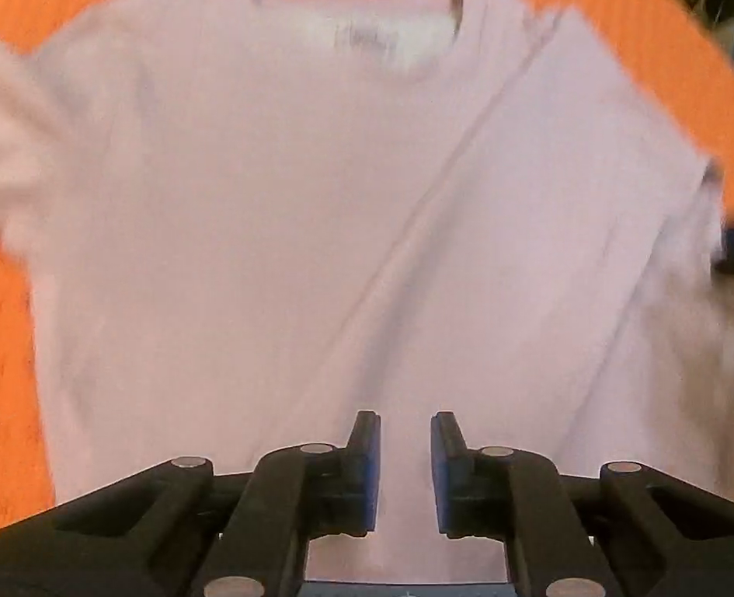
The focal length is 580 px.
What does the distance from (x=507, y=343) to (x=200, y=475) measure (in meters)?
0.180

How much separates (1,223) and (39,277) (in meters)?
0.035

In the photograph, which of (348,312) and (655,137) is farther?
(655,137)

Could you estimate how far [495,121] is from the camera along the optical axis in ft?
1.033

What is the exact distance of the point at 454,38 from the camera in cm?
35.5

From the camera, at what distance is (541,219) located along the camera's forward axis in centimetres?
28.7

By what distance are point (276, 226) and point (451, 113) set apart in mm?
128

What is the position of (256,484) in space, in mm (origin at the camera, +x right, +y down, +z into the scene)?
(-18, 30, 90)

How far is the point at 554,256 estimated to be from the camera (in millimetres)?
277

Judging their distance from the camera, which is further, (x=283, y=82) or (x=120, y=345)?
(x=283, y=82)

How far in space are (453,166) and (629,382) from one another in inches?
5.46

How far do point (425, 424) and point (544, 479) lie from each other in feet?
0.437

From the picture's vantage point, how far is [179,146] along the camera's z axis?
268 mm

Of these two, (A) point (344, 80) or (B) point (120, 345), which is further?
(A) point (344, 80)

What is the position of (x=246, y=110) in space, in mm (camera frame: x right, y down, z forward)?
(-64, -97, 288)

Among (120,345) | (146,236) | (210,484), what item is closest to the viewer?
(210,484)

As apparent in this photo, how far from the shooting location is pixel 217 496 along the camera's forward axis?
89mm

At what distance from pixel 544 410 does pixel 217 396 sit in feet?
0.435

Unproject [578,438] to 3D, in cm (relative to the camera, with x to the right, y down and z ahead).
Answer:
(8.8, 5.9, 23.0)

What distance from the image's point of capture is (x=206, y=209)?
0.833 feet

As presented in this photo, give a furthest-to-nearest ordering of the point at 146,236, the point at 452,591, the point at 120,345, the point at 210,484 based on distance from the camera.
the point at 146,236 → the point at 120,345 → the point at 210,484 → the point at 452,591

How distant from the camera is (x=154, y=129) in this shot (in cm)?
27.0

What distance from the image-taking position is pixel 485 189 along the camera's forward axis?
0.947 ft
